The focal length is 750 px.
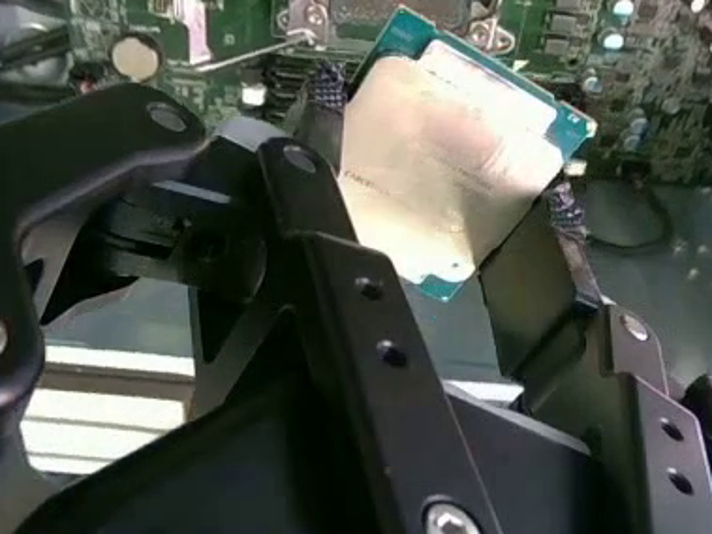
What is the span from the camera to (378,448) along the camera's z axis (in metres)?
0.067

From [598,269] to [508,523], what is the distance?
248mm

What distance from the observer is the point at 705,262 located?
30.1 centimetres

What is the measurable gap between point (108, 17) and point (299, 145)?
242 millimetres

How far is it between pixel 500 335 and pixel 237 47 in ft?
0.735

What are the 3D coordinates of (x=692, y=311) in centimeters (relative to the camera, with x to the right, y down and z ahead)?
(13.0, 1.7, 28.6)

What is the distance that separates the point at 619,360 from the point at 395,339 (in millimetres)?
44

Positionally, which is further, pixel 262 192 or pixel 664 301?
pixel 664 301

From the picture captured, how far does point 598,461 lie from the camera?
92mm

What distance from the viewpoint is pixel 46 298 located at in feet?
0.298

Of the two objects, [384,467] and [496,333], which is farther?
[496,333]

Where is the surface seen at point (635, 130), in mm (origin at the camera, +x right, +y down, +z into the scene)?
(127, -62, 332)

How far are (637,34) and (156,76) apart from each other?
0.698 ft

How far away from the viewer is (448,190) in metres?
0.147

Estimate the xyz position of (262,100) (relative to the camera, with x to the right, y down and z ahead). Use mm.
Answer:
(-41, -72, 321)

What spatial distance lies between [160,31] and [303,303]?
0.886 ft

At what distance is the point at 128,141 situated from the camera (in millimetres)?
94

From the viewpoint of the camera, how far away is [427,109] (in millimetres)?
136

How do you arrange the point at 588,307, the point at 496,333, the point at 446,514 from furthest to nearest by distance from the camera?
the point at 496,333 → the point at 588,307 → the point at 446,514

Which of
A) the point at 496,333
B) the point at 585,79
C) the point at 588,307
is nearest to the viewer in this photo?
the point at 588,307

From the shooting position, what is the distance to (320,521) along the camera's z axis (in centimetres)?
6.7

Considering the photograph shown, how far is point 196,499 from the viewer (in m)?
0.063

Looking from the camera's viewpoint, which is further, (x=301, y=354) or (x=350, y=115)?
(x=350, y=115)
